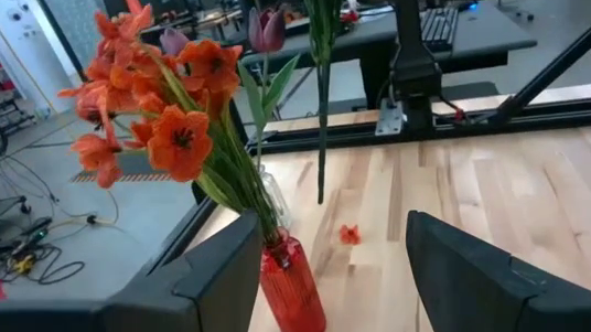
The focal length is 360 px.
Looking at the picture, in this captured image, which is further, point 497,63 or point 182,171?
point 497,63

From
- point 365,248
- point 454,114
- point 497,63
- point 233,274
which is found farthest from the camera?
point 497,63

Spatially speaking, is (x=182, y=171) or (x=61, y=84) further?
(x=61, y=84)

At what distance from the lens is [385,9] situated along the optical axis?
119.2 cm

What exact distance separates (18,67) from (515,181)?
654.6 cm

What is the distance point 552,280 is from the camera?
0.063m

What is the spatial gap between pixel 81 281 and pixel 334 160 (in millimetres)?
1910

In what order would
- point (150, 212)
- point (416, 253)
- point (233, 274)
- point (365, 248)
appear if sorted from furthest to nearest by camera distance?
point (150, 212)
point (365, 248)
point (416, 253)
point (233, 274)

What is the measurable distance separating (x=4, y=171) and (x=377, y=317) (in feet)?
14.734

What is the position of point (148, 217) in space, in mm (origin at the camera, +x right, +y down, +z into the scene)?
(-984, 347, 2406)

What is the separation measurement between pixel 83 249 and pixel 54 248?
26.2 centimetres

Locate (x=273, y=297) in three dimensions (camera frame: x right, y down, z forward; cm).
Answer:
(-2.1, 13.0, 35.4)

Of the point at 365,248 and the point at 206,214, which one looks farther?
the point at 206,214

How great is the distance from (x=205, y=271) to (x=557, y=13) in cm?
505.6

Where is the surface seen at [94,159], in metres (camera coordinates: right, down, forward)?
(-0.095, -0.003, 0.169)

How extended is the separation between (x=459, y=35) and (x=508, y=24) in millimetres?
140

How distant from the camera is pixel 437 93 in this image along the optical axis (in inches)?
25.64

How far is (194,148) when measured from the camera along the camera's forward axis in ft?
0.569

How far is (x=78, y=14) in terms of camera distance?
5.086 m

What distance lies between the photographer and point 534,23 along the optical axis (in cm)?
376.3

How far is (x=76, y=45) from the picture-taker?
16.958ft

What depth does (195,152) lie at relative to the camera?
0.174m

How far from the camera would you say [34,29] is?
201.09 inches
